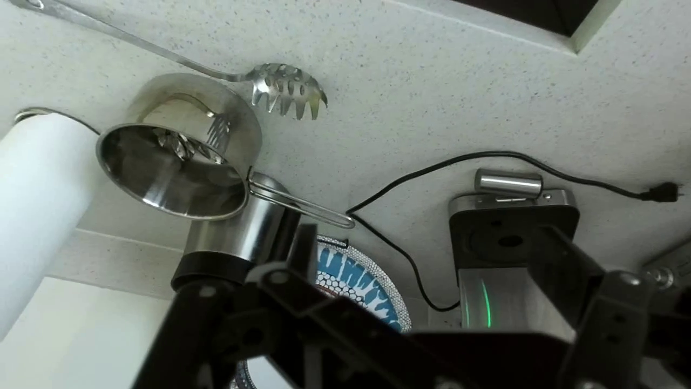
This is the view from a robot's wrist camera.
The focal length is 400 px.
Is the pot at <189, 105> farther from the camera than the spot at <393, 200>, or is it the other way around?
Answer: spot at <393, 200>
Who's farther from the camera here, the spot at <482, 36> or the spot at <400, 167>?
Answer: spot at <400, 167>
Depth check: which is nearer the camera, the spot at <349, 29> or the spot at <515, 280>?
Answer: spot at <349, 29>
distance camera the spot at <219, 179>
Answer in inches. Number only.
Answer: 20.7
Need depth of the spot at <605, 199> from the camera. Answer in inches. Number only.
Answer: 21.6
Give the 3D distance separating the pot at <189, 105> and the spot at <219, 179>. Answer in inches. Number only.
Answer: 5.2
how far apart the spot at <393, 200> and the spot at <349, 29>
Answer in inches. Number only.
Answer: 11.0
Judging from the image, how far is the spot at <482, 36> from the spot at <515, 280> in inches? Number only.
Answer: 16.0
